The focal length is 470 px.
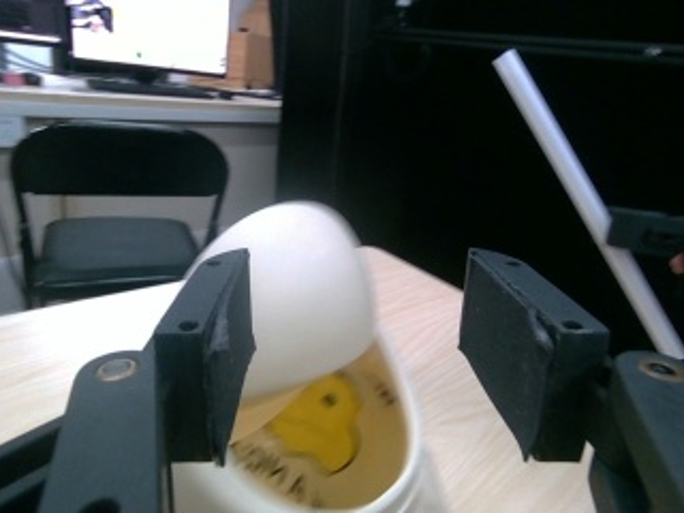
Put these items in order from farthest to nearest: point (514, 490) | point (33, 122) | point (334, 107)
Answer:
1. point (334, 107)
2. point (33, 122)
3. point (514, 490)

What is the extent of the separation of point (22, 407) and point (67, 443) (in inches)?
15.31

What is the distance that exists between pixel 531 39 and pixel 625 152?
379mm

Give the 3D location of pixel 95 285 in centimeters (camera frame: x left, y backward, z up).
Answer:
(55.8, -101.0, -6.5)

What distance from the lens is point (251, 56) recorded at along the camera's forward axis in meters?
3.481

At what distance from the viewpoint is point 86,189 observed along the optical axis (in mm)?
945

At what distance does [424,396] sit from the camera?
456mm

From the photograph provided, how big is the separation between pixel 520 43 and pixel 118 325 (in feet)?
4.049

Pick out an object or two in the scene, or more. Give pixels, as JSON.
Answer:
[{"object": "raised lid", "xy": [298, 296]}]

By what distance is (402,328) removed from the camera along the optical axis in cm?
57.0

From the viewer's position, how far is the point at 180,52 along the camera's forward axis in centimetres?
172.3

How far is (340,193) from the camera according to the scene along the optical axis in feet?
5.861

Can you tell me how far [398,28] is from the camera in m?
1.528

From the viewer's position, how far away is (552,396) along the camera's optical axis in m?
0.078

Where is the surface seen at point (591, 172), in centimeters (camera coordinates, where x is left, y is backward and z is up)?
(-62.1, -119.9, 21.1)

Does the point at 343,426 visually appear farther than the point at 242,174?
No

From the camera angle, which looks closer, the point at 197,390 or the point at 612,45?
the point at 197,390

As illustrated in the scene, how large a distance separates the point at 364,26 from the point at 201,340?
1.659 metres
